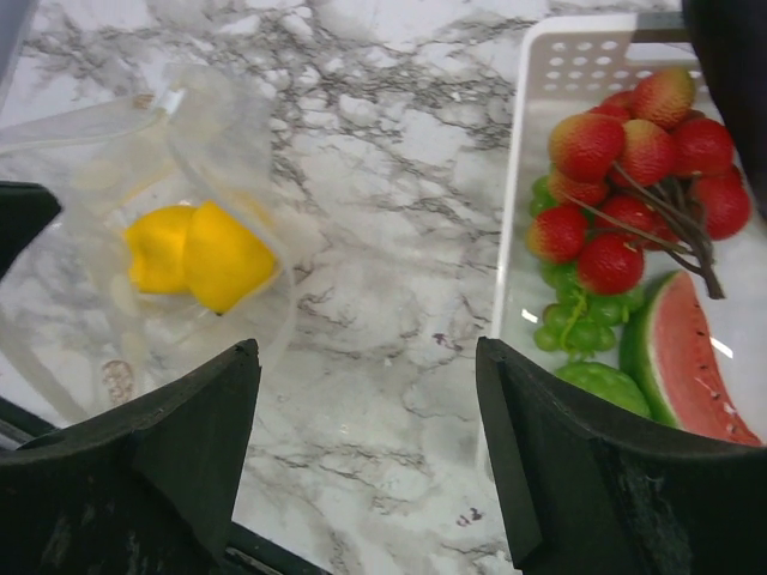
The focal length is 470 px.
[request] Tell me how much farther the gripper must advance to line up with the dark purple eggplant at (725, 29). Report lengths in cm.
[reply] 16.7
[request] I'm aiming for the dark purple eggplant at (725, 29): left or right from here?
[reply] right
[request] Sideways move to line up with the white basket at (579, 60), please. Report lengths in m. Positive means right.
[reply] +0.135
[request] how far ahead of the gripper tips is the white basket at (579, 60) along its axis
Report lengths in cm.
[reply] 23.4
